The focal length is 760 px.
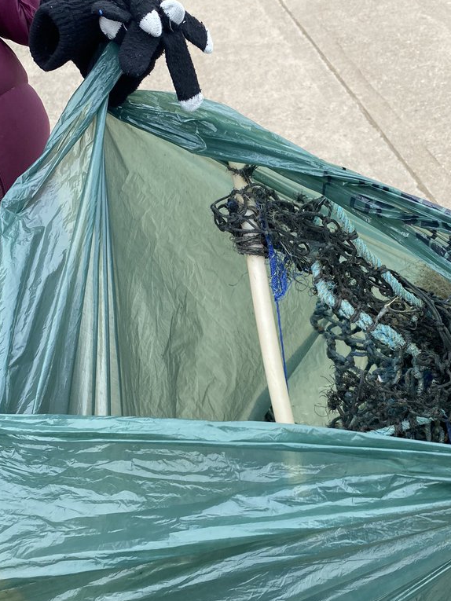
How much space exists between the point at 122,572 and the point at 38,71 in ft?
9.59

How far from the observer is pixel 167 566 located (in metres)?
0.77

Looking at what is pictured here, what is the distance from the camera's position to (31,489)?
0.79 metres

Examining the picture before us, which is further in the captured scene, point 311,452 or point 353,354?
point 353,354

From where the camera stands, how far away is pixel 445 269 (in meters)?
1.03

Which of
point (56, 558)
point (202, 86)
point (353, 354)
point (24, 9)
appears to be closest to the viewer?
point (56, 558)

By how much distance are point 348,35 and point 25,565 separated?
2.95 m

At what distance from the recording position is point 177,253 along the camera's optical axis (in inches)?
48.6

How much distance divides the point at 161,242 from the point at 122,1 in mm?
395

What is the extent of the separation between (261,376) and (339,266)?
1.38ft

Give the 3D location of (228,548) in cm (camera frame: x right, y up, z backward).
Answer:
(0, -25, -78)

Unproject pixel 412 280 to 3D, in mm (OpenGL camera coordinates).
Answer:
(272, 30, -1096)

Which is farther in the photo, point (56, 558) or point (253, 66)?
point (253, 66)

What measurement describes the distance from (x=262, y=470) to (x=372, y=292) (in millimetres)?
355

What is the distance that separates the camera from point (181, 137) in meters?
1.12

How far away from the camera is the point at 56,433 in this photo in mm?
775

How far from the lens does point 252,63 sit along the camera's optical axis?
3.19 meters

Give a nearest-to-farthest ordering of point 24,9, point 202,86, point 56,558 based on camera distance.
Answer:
point 56,558 → point 24,9 → point 202,86

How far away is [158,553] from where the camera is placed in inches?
29.7

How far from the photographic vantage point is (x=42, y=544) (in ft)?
2.51

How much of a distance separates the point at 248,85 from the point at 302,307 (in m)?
1.96

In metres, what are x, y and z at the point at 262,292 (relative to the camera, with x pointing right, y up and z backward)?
(0.05, 0.01, -0.95)

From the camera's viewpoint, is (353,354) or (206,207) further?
(206,207)
